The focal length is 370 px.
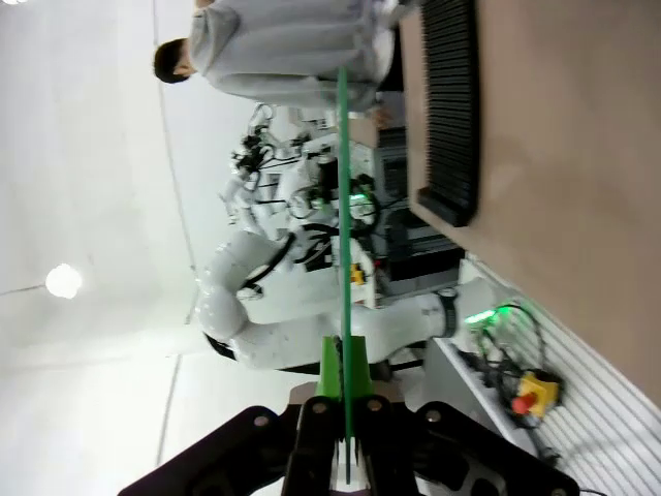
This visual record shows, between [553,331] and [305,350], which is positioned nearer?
[553,331]

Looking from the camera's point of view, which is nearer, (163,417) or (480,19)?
(480,19)

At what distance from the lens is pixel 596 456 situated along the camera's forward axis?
0.52 m

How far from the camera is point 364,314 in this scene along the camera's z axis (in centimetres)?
84.9

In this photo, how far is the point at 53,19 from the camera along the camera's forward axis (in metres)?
3.21

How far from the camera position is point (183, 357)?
3.99 meters

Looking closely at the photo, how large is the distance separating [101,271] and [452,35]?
5.73m

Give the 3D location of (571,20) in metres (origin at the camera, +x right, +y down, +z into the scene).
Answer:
(0.287, -0.284, 0.314)

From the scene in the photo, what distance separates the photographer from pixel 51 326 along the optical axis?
453.9cm

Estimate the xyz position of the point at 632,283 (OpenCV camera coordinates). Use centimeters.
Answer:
(33.8, 3.1, 32.1)

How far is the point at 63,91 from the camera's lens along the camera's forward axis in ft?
12.18

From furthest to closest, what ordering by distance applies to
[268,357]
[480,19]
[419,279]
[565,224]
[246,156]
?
1. [419,279]
2. [246,156]
3. [268,357]
4. [480,19]
5. [565,224]

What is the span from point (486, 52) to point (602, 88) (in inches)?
9.74

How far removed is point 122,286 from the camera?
5081 mm

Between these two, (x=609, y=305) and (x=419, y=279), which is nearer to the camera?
(x=609, y=305)

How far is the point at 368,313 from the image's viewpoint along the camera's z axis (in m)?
0.85

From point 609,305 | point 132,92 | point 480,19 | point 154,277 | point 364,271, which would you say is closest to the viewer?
point 609,305

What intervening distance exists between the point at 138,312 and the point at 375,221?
14.289ft

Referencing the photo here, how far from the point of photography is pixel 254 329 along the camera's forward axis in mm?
830

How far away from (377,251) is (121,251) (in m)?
4.42

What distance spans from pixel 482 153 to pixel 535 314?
37.9cm

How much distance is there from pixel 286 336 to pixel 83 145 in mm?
4952

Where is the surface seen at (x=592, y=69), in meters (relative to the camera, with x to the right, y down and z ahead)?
(0.299, -0.215, 0.314)
